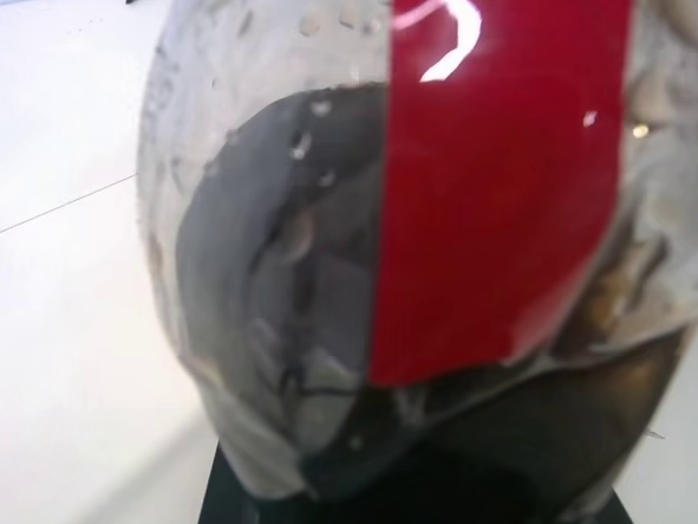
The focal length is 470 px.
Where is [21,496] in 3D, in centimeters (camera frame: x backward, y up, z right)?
(-13.8, -7.1, -9.9)

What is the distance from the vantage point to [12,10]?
18.47 inches

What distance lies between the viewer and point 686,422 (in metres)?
0.17

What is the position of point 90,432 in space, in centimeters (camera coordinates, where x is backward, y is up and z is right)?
(-15.2, -5.7, -8.6)

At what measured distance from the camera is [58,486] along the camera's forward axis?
14.0cm

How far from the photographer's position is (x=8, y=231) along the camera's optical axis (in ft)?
0.73

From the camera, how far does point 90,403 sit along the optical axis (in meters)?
0.16

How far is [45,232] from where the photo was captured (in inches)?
8.81

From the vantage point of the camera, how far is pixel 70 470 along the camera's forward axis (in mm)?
144

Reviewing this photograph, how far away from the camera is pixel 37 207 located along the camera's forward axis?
23.7 centimetres

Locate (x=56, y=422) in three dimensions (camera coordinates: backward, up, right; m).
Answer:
(-0.154, -0.054, -0.099)

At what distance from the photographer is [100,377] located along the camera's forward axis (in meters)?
0.17
